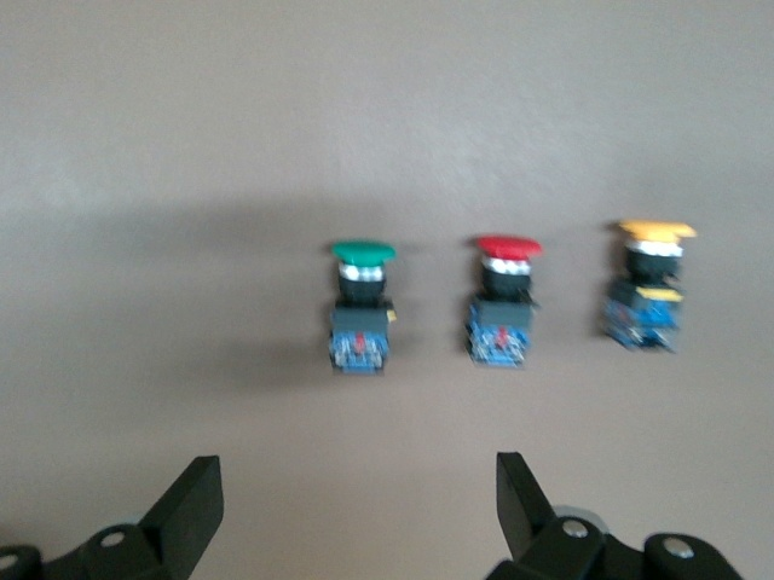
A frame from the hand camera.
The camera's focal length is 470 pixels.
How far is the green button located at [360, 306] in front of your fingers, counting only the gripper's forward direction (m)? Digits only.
0.13
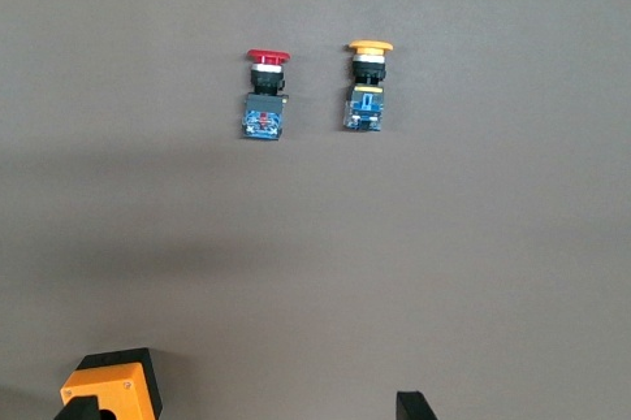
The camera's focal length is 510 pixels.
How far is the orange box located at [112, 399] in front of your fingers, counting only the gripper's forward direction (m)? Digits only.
0.30
